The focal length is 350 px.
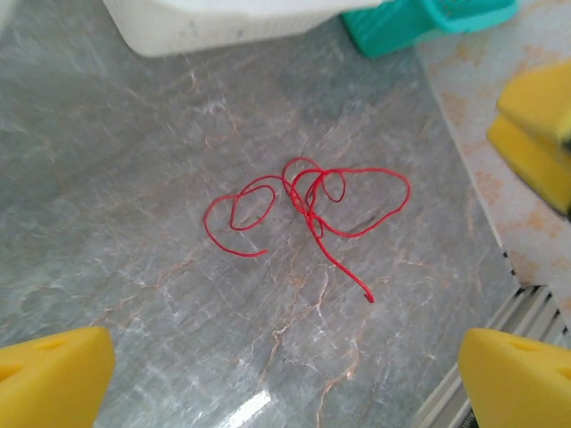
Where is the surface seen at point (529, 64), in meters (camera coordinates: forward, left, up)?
(0.480, -0.343, 0.207)

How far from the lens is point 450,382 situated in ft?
1.218

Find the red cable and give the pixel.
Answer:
[306, 202]

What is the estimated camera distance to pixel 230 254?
0.268 meters

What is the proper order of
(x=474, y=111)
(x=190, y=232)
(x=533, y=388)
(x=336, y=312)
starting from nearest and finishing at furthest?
(x=533, y=388), (x=190, y=232), (x=336, y=312), (x=474, y=111)

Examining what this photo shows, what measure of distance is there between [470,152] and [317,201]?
0.379 metres

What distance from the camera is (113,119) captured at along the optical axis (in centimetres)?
24.4

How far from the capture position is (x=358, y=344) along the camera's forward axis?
1.034 feet

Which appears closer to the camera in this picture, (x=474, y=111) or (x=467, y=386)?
(x=467, y=386)

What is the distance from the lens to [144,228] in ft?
0.782

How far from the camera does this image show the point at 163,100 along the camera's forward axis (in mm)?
268

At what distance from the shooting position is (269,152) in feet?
1.025

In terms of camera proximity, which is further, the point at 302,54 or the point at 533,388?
the point at 302,54

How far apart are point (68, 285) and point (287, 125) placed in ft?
0.728

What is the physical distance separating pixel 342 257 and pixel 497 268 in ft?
0.932

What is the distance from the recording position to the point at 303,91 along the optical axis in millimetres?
354

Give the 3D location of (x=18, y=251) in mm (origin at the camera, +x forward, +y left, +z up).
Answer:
(197, 149, -21)

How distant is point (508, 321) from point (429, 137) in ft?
0.875
